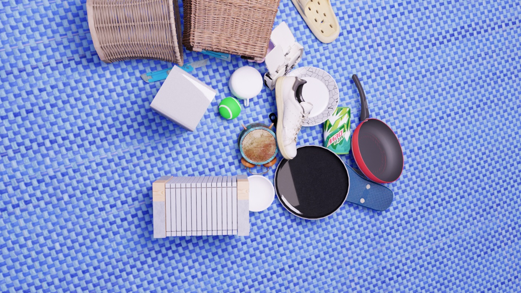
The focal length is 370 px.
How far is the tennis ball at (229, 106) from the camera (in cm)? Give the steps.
Edge pixels: (218, 108), (241, 108)
Physical span ≈ 6.7 cm
Apparent span = 241 - 218 = 23 px
Depth = focal length * physical span / apparent span = 370 * 6.7 / 23 = 107.8 cm
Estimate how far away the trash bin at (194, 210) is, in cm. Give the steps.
Edge pixels: (152, 207), (248, 205)
Physical span ≈ 26.6 cm
Apparent span = sqrt((248 - 152)^2 + (207 - 205)^2) = 96 px
Depth = focal length * physical span / apparent span = 370 * 26.6 / 96 = 102.5 cm
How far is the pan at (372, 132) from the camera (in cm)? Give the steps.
Edge pixels: (352, 76), (401, 174)
Physical span ≈ 34.6 cm
Apparent span = sqrt((401 - 352)^2 + (174 - 76)^2) = 110 px
Depth = focal length * physical span / apparent span = 370 * 34.6 / 110 = 116.4 cm
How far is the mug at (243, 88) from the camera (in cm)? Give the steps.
Edge pixels: (258, 71), (234, 95)
Physical span ≈ 10.2 cm
Apparent span = sqrt((258 - 234)^2 + (95 - 71)^2) = 34 px
Depth = focal length * physical span / apparent span = 370 * 10.2 / 34 = 111.0 cm
